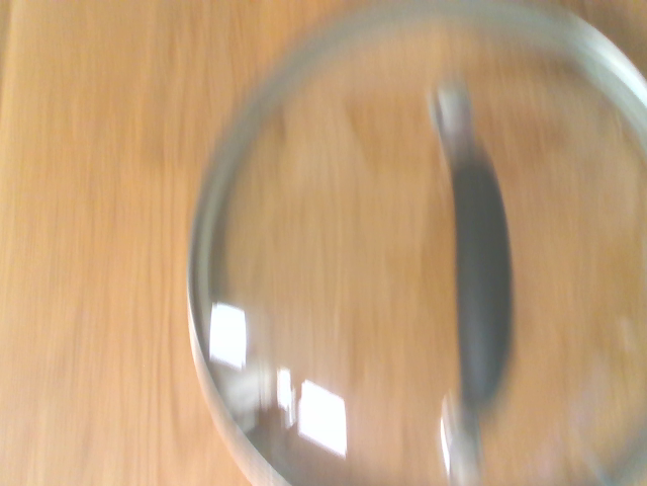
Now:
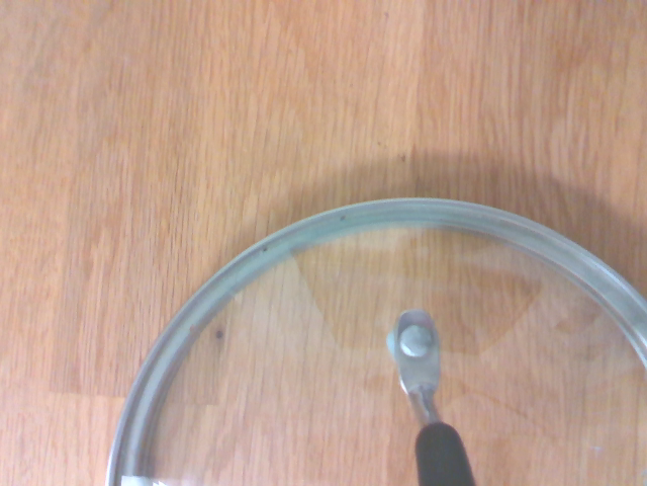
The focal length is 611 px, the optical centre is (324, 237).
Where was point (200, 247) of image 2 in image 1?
[261, 61]
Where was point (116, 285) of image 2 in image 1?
[189, 91]
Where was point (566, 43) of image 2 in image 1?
out of view
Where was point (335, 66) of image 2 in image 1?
out of view
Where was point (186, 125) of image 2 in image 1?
out of view
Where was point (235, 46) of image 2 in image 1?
out of view
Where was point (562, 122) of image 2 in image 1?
out of view
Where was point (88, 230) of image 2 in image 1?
[166, 43]
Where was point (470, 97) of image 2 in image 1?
out of view
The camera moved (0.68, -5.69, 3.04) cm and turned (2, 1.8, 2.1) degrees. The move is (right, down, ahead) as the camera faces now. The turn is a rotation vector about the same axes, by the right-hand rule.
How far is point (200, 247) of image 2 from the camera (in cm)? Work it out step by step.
Match in image 1: (261, 61)
Lens distortion: small
Without the rotation = (261, 61) rotated by (-2, -1.8, -2.1) degrees = (236, 86)
Disparity in y = 86 - 247 = -161 px
Pixels from centre = 86 - 237 = -151 px
Depth = (focal length * move down - pixels from centre * move ahead) / disparity = (611 * (-5.69) - (-151) * 3.04) / (-161) = (-3476.59 - (-459.04)) / (-161) = -3017.55 / (-161) = 18.7 cm
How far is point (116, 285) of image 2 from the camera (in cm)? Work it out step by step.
Match in image 1: (189, 91)
Lens distortion: small
Without the rotation = (189, 91) rotated by (-2, -1.8, -2.1) degrees = (165, 118)
Disparity in y = 118 - 285 = -167 px
Pixels from centre = 118 - 237 = -119 px
Depth = (focal length * move down - pixels from centre * move ahead) / disparity = (611 * (-5.69) - (-119) * 3.04) / (-167) = (-3476.59 - (-361.76)) / (-167) = -3114.83 / (-167) = 18.7 cm
